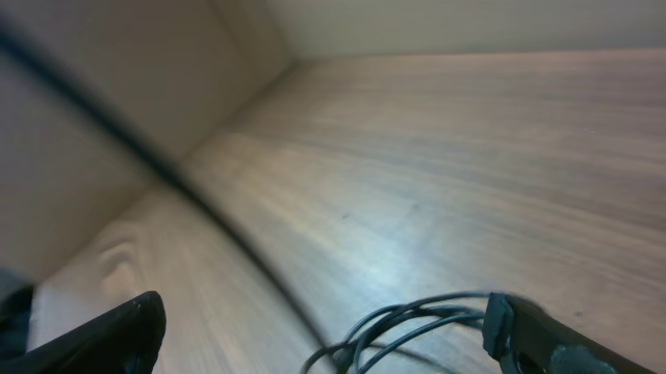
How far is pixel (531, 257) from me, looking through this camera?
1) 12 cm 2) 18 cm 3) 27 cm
3
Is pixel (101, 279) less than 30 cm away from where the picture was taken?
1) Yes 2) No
2
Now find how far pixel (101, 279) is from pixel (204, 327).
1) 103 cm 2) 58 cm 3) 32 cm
3
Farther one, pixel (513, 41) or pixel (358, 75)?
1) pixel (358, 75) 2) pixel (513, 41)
1
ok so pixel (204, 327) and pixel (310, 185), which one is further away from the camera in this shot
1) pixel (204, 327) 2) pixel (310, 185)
2
